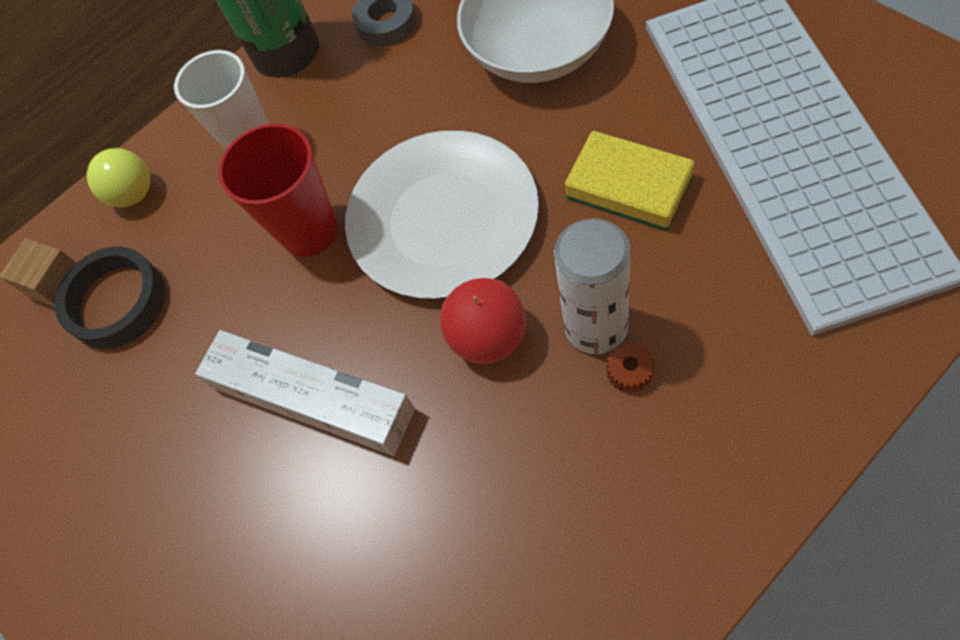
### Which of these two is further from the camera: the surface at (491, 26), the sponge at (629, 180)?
The surface at (491, 26).

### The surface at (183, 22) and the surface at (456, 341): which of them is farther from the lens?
The surface at (183, 22).

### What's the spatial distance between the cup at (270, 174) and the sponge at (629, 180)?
0.321 m.

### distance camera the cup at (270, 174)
0.734 m.

